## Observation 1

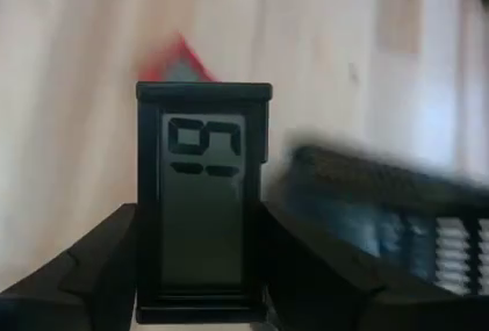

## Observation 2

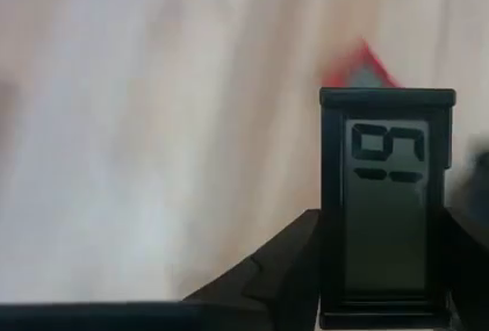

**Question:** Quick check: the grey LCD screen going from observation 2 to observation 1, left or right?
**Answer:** left

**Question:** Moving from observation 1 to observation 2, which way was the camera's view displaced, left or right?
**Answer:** left

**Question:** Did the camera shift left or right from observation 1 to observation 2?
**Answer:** left

